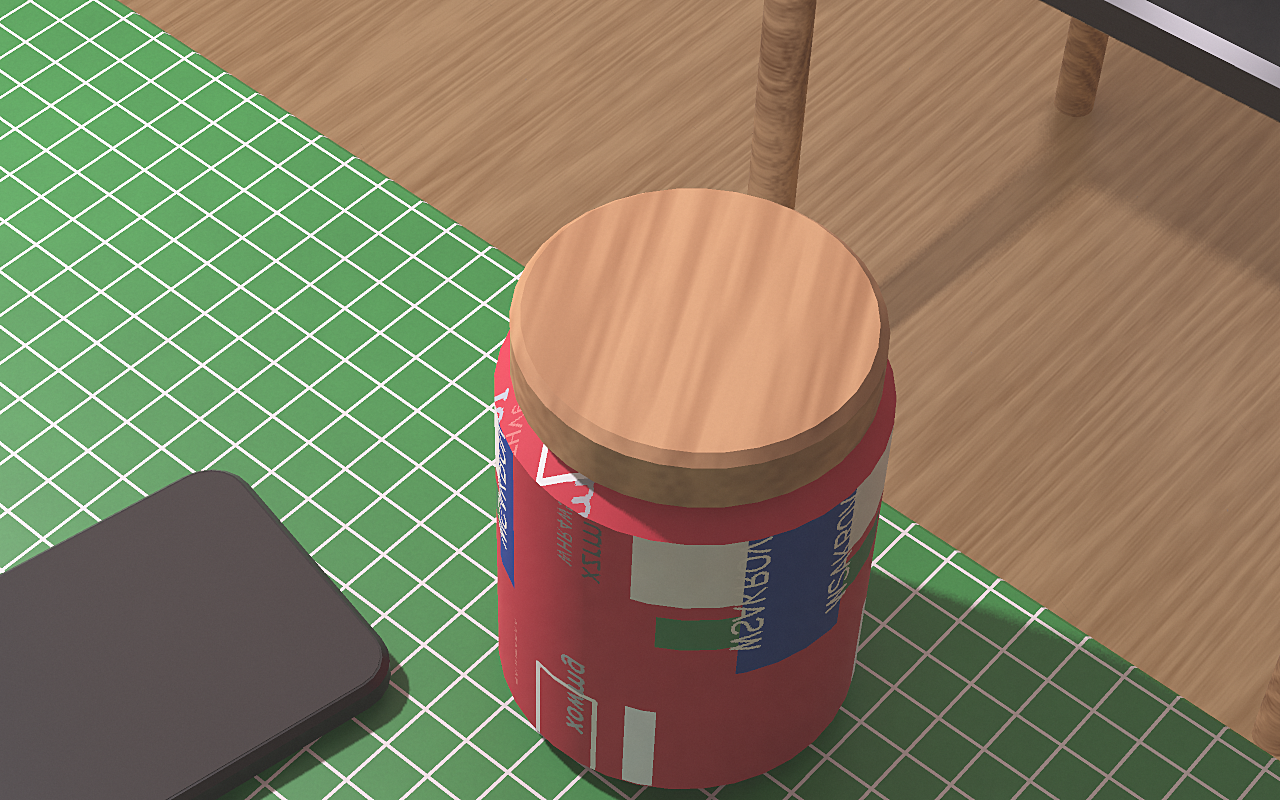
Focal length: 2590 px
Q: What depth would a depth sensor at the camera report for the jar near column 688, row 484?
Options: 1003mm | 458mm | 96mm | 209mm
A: 458mm
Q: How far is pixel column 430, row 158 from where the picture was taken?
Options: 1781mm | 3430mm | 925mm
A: 1781mm
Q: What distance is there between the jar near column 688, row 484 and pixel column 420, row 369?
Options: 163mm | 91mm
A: 163mm
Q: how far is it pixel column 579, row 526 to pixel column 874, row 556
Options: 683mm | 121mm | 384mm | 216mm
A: 121mm
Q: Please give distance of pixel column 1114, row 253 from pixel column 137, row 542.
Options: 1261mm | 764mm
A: 1261mm
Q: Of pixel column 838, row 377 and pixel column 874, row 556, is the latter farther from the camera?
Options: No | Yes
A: Yes
